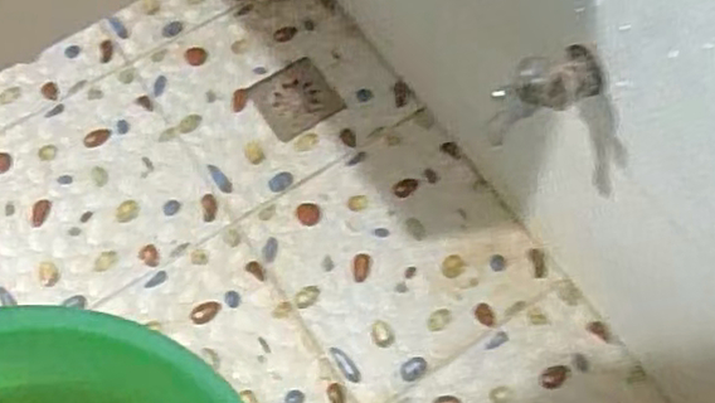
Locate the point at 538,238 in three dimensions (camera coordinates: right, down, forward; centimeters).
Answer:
(22.7, 4.7, 103.2)

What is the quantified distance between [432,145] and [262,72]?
0.874 ft

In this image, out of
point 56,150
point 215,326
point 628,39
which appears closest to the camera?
point 628,39

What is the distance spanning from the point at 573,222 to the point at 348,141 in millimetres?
320

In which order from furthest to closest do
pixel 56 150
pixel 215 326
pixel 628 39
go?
pixel 56 150, pixel 215 326, pixel 628 39

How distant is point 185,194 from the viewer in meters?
1.10

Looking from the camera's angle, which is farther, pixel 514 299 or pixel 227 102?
pixel 227 102

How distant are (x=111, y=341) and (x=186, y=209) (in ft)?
1.73

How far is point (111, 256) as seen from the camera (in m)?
1.06

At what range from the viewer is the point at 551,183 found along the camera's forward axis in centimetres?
99.7

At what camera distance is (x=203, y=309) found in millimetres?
1025

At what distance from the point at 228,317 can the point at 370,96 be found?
1.214 ft

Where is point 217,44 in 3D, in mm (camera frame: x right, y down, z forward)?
(-205, -229, 1206)

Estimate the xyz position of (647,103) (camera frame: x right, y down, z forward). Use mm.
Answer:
(308, -104, 871)

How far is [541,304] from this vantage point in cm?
101.2

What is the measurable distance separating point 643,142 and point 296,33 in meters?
0.54

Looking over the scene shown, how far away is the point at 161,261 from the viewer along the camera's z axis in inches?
41.68

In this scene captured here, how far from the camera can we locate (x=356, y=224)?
1.07m

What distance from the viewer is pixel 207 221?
1084mm

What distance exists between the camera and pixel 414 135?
1128 mm

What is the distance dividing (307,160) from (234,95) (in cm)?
15.4

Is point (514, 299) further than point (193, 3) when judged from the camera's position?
No

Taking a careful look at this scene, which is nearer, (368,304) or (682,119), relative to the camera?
(682,119)
